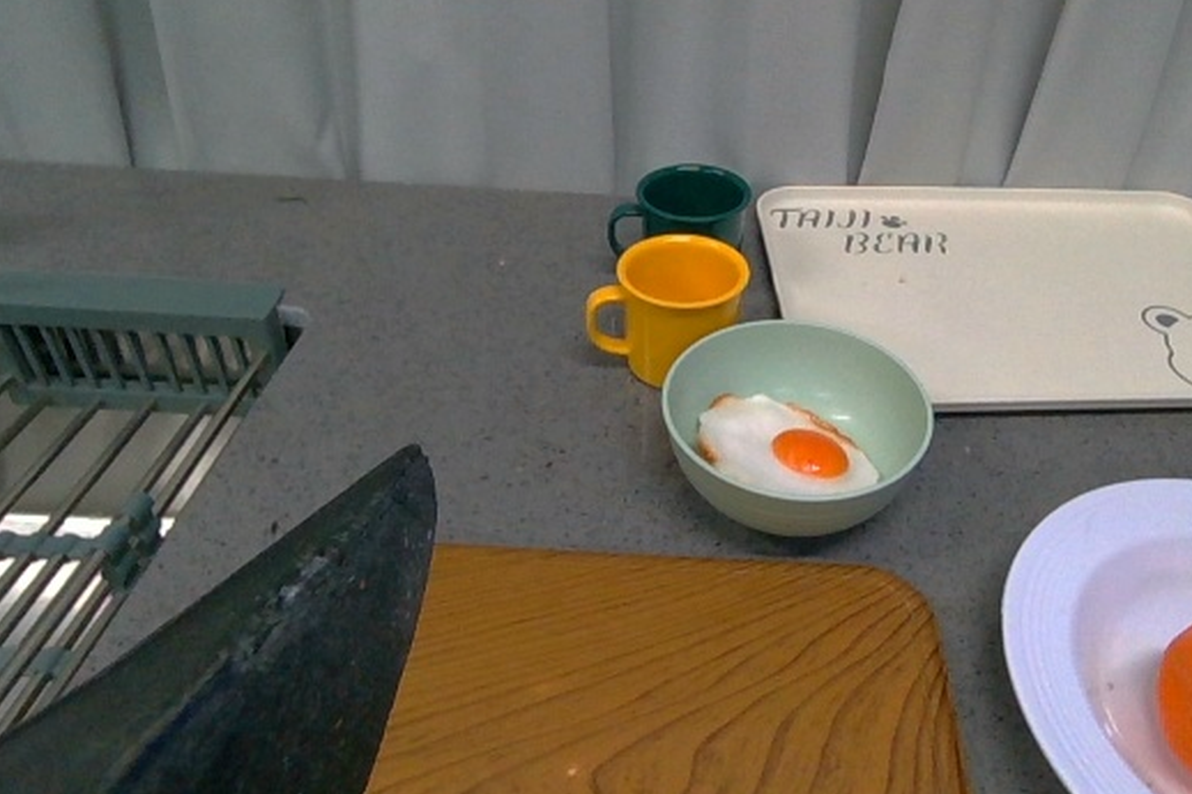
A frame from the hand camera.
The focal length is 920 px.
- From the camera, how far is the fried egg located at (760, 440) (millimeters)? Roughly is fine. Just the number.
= 469
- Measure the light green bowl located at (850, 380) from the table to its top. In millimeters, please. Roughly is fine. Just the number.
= 53
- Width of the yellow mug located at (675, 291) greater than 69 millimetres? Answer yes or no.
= Yes.
